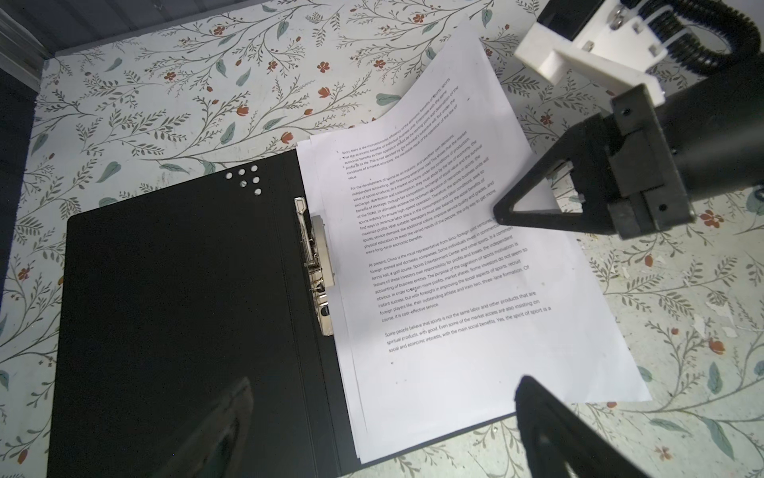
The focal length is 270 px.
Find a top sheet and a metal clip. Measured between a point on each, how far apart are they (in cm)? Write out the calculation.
Top sheet: pixel (455, 136), depth ≈ 26.7 cm
Metal clip: pixel (316, 265), depth ≈ 26.4 cm
Offset in the image plane ≈ 18.1 cm
Depth offset = 26.7 - 26.4 = 0.3 cm
Distance = √(offset in the image plane² + depth offset²) = √(18.1² + 0.3²) = 18.1 cm
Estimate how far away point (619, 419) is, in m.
0.223
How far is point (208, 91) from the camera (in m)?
0.354
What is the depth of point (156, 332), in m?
0.264
